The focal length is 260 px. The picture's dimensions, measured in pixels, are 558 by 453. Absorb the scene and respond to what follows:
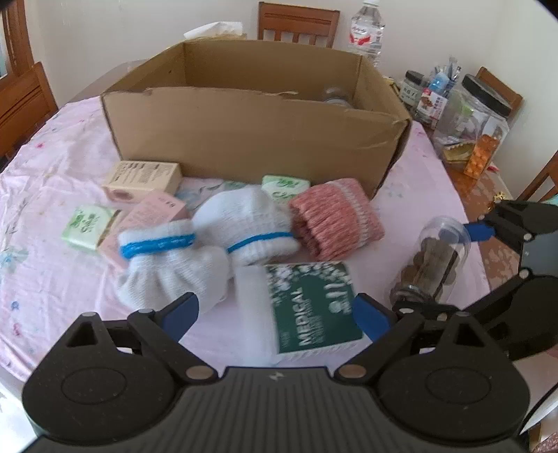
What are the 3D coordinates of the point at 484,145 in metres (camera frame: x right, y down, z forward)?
(0.327, -0.139, 0.289)

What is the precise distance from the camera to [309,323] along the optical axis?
145 mm

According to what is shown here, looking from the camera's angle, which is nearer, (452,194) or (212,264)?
(212,264)

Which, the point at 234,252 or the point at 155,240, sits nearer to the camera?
the point at 155,240

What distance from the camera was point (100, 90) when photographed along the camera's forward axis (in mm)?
435

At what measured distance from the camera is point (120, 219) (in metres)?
0.204

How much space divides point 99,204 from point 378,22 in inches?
22.05

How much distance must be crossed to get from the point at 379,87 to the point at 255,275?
0.254m

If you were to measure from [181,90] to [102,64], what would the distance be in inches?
66.52

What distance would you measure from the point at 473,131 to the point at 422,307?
1.047 ft

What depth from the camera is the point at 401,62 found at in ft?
3.395

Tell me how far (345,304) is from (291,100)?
15.2cm

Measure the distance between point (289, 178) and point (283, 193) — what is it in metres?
0.023

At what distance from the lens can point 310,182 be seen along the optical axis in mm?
254

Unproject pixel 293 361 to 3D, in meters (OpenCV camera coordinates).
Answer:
(0.012, 0.085, 0.160)

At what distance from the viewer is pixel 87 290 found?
18.0cm

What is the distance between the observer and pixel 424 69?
1.028m

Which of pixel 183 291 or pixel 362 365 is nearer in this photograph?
pixel 362 365

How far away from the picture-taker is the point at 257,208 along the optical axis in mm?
184

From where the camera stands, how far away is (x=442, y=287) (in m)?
0.157

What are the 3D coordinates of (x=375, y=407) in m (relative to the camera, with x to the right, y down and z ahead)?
(0.021, 0.036, 0.043)

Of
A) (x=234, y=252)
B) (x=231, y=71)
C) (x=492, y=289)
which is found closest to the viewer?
(x=234, y=252)

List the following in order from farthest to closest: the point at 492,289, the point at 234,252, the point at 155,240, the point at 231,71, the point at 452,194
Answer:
the point at 231,71
the point at 452,194
the point at 492,289
the point at 234,252
the point at 155,240
